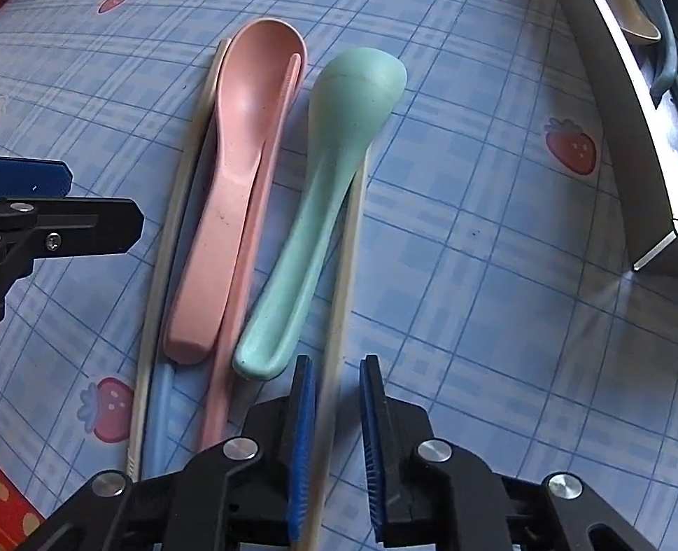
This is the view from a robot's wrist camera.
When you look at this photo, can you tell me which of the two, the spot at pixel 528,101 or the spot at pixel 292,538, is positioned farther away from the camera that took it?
The spot at pixel 528,101
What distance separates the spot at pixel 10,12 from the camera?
About 29.1 centimetres
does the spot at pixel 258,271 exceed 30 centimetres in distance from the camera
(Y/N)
N
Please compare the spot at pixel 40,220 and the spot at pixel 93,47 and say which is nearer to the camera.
The spot at pixel 40,220
